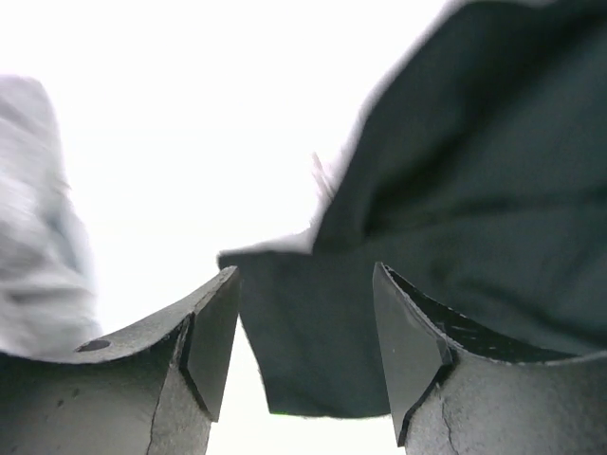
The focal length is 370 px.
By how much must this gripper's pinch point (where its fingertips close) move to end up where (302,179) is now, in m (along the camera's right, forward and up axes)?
(-0.002, 0.041, 0.044)

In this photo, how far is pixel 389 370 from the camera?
123mm

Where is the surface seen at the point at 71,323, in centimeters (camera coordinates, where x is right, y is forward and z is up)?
(-12.2, 18.9, -4.9)

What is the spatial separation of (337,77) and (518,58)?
8.0 cm

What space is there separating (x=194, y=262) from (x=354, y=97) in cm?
12.4

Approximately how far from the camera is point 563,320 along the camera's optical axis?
19.6 centimetres

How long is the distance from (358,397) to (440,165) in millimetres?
150

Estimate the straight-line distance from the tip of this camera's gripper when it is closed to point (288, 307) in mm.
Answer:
75

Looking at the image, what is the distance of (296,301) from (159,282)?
8.1 cm

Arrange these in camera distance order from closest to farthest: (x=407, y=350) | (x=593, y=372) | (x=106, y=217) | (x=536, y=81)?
(x=593, y=372)
(x=407, y=350)
(x=536, y=81)
(x=106, y=217)

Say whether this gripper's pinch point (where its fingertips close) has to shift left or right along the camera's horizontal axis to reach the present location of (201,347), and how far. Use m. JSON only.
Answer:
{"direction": "left", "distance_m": 0.027}

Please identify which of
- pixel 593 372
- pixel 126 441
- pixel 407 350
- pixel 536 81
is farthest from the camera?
pixel 536 81

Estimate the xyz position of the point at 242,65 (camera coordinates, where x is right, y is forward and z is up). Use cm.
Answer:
(-3.1, 17.3, 7.6)

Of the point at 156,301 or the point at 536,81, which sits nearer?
the point at 536,81

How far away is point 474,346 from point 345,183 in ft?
0.414

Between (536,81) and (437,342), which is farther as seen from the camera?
(536,81)

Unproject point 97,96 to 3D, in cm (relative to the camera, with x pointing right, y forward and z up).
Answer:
(-10.5, 18.2, 6.6)

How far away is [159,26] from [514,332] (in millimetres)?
237

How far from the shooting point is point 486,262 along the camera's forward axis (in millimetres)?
190

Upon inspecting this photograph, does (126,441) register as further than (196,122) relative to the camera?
No

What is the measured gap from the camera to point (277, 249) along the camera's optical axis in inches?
8.09

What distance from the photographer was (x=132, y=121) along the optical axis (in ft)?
0.609

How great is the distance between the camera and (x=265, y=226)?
0.659 ft

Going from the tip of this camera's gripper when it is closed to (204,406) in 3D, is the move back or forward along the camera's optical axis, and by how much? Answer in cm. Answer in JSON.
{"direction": "back", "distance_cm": 4.9}

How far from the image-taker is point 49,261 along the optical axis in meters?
0.188

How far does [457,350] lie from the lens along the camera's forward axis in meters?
0.070

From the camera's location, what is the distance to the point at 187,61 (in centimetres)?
17.4
